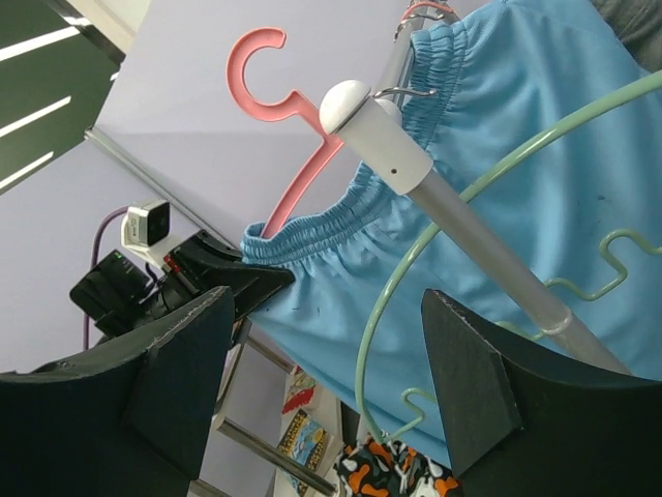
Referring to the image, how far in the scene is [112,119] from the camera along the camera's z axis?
3.613 feet

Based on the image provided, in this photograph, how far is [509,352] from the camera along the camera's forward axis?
85 mm

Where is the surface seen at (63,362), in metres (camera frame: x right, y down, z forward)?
(-0.051, 0.022, 0.076)

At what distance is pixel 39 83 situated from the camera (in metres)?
2.868

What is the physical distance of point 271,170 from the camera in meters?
1.060

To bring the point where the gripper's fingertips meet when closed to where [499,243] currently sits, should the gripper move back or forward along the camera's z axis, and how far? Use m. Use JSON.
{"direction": "forward", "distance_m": 0.075}

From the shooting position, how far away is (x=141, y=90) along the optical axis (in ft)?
3.325

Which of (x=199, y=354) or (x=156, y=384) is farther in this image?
(x=199, y=354)

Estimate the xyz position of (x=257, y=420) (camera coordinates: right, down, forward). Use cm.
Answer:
(-20.4, 46.7, 108.9)

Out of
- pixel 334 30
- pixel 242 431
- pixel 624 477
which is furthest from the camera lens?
pixel 334 30

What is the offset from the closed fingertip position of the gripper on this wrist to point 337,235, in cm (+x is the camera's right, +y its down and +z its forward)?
(0.8, -3.0, 25.7)

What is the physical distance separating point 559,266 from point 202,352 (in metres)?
0.354

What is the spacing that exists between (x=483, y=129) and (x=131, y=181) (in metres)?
1.089

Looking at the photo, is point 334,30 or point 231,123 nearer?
point 334,30

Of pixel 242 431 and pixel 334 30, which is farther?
pixel 334 30

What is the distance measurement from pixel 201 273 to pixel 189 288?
1.9 centimetres

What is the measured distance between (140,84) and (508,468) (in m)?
1.150

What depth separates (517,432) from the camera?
73mm

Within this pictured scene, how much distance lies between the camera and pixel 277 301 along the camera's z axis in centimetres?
43.0

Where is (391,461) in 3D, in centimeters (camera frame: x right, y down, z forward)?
(9.9, 35.6, 67.3)

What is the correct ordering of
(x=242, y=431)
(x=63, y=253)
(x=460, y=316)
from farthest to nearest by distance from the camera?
(x=63, y=253), (x=242, y=431), (x=460, y=316)

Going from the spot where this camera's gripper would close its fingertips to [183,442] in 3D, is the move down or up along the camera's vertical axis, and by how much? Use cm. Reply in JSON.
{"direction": "down", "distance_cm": 3.2}

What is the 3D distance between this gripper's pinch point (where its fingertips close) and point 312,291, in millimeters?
273

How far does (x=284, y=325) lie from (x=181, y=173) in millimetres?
874

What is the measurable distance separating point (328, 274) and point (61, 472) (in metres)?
0.358

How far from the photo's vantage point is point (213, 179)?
1.140 m

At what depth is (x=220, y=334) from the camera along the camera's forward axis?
13.4 centimetres
